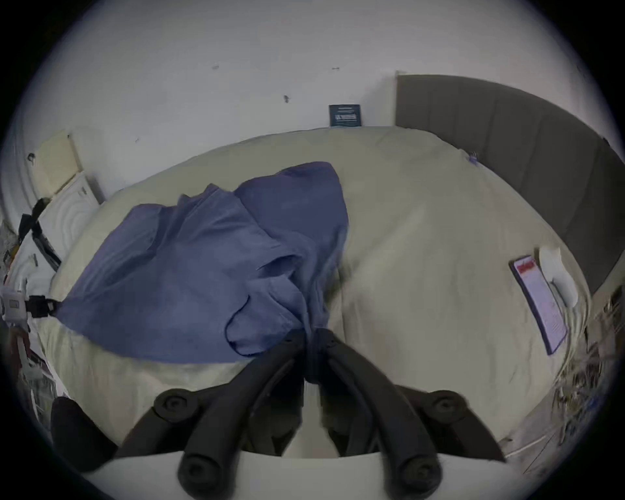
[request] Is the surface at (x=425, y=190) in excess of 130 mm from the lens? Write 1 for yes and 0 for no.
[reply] 1
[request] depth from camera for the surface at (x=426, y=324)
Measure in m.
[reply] 0.147 m
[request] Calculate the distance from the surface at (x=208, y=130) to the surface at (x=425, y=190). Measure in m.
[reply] 1.077 m
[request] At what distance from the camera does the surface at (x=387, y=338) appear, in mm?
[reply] 146 mm
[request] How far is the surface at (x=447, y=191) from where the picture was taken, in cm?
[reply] 28.2 cm
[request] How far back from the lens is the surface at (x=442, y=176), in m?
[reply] 0.318 m
